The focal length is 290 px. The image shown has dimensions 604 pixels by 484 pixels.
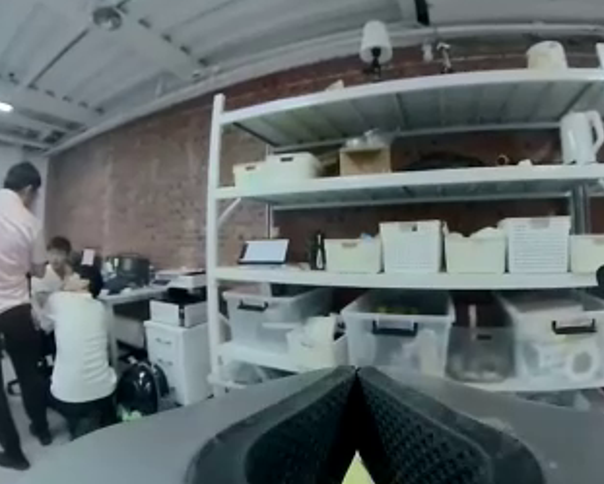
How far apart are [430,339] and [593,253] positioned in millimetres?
724

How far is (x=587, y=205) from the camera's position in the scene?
120.5 centimetres

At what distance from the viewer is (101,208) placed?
10.856ft

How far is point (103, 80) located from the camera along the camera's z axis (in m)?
2.829

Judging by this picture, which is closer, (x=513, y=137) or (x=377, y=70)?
(x=377, y=70)

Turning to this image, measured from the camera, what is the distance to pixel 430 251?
1132 millimetres

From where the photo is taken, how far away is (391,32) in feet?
5.481

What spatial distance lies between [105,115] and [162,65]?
1.949 meters

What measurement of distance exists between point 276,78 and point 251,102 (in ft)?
0.938

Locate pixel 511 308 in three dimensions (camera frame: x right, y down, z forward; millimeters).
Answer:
(838, 284, 1002)

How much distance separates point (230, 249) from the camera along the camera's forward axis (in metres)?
2.396

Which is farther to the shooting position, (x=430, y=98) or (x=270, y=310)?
(x=270, y=310)

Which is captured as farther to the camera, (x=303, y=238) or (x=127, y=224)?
(x=127, y=224)

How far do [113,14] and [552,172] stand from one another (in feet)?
8.145

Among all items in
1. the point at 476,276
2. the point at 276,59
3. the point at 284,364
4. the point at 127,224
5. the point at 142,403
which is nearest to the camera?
the point at 476,276

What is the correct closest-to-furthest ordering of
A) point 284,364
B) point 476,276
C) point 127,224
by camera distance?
point 476,276, point 284,364, point 127,224

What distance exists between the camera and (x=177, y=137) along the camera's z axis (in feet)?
8.938

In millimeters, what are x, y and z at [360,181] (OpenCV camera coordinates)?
(248, -260, 1231)

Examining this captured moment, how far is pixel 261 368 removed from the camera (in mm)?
1801

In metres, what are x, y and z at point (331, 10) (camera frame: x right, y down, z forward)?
(0.169, -1.767, 1.875)

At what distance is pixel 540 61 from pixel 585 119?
341mm

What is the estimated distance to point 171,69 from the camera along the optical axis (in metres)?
2.356

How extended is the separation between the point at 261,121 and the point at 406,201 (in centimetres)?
100.7
